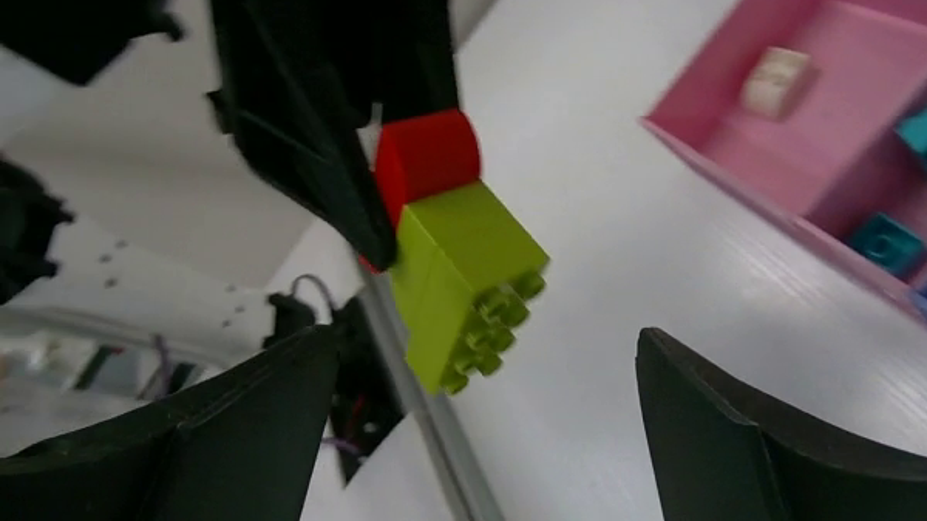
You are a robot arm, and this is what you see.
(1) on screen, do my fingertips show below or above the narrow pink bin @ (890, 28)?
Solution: below
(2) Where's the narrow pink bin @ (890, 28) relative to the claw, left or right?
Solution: right
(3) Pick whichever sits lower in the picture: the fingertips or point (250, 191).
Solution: the fingertips
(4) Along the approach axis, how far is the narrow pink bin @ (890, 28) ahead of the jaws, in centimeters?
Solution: about 31.7 cm
